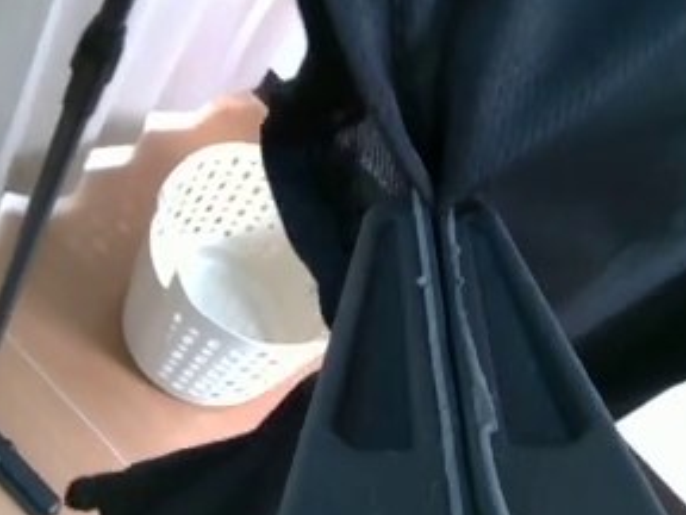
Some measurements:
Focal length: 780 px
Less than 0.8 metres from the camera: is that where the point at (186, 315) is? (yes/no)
No
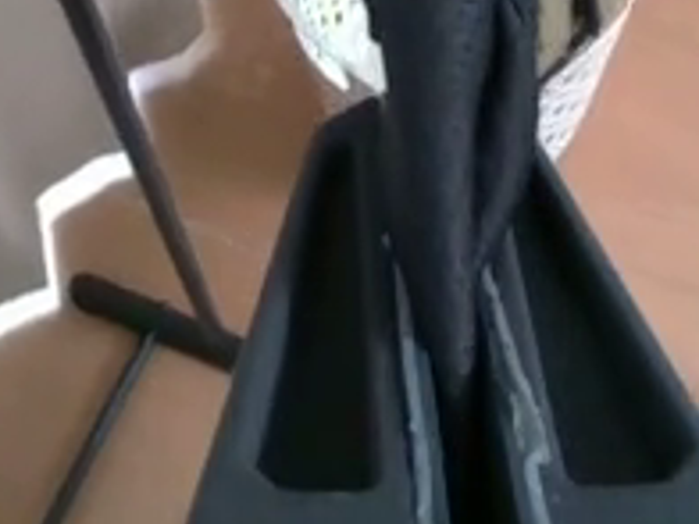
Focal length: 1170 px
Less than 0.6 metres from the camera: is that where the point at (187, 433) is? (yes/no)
No
